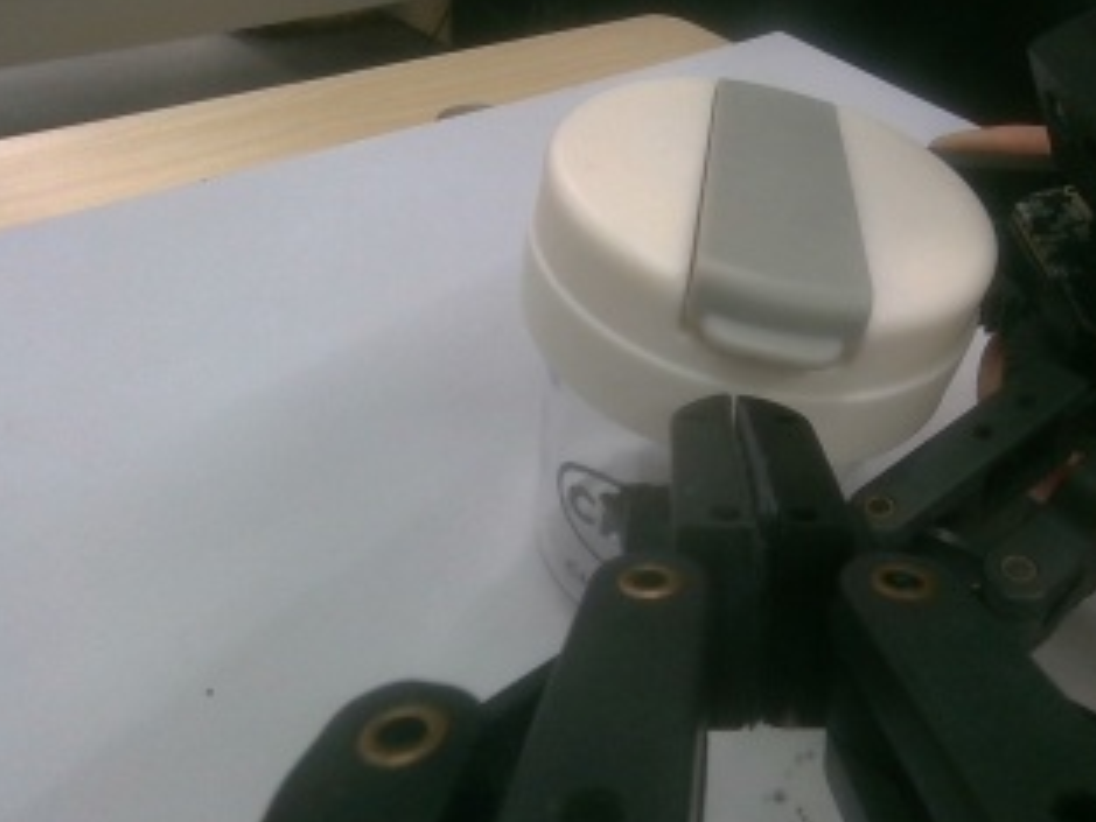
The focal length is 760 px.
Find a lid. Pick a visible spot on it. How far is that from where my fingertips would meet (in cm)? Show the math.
Where the fingertips would meet: at (727, 456), depth ≈ 11.2 cm
Lid: at (758, 264), depth ≈ 10.6 cm
Forward = object depth − fingertip depth = 10.6 − 11.2 = -0.6 cm
Right of the fingertips ≈ 0.4 cm
Down from the fingertips ≈ -2.7 cm
Straight-line distance = √(forward² + right² + down²) = √((-0.6)² + 0.4² + (-2.7)²) = 2.8 cm
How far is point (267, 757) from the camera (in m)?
0.16
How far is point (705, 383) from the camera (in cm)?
9.5
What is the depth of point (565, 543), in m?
0.17
